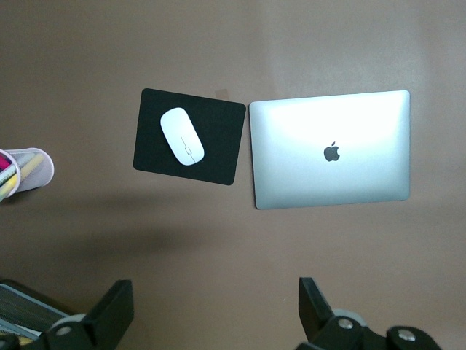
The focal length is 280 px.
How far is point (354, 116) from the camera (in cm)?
53.7
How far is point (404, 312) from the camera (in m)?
0.589
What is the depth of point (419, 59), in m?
0.523
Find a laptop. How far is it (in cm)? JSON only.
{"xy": [328, 149], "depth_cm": 54.6}
